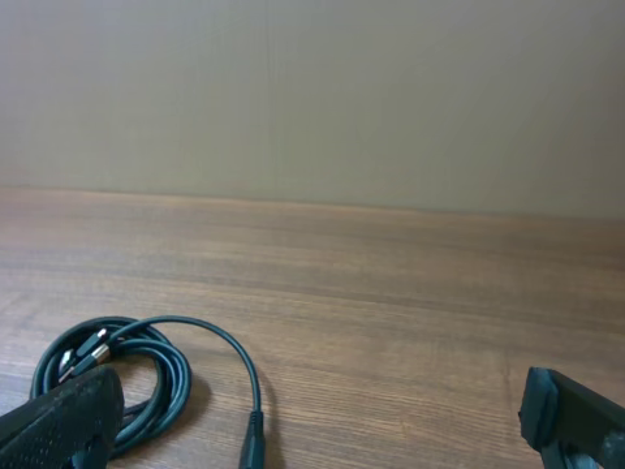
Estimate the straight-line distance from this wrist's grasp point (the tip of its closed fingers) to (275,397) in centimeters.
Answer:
24.2

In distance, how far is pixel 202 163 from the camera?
0.665m

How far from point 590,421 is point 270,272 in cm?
41.5

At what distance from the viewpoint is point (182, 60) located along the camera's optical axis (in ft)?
1.964

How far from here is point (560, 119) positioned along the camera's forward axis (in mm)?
516

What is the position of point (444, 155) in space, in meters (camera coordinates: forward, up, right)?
(0.571, 0.108, 0.181)

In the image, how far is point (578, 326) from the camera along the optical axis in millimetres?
371

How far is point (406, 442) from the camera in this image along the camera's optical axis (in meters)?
0.279

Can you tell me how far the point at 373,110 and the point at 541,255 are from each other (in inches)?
11.04

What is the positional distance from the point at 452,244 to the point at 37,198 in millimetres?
666

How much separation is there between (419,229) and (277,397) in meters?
0.316

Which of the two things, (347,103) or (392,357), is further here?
(347,103)

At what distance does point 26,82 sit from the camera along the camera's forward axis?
2.211ft

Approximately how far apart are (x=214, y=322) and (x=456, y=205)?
37.9 centimetres

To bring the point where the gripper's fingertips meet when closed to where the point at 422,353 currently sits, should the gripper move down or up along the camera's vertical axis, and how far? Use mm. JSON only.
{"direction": "down", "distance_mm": 66}

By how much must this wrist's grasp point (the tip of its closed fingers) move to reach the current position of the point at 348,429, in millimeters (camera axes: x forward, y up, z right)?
(196, -100, 21)

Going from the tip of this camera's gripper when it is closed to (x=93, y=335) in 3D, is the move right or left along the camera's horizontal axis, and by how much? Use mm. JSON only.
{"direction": "left", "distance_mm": 177}

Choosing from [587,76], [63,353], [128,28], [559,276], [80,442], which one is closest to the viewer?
[80,442]

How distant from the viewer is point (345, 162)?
610 mm

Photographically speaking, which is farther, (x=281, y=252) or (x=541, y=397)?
(x=281, y=252)

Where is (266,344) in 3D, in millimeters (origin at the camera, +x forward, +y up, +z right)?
(372, -96, -40)

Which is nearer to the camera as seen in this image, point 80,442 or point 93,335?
point 80,442

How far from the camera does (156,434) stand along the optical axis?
28.9cm

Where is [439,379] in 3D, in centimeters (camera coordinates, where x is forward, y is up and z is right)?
(32.5, -11.3, 9.9)

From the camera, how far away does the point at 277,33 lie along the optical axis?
55.2 centimetres

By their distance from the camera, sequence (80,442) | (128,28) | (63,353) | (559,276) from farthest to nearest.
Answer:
(128,28)
(559,276)
(63,353)
(80,442)

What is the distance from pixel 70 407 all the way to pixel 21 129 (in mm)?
803
